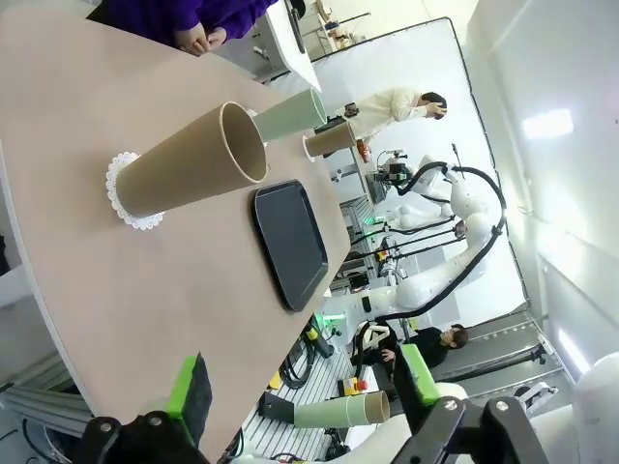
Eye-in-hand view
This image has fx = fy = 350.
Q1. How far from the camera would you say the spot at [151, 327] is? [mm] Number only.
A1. 353

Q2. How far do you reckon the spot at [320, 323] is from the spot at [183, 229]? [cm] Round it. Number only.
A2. 84

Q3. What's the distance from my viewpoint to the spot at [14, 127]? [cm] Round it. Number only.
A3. 23

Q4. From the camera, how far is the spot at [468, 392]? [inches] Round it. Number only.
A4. 133

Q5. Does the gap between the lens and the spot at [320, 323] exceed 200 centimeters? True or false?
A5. False

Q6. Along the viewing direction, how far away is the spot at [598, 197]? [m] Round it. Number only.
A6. 2.20

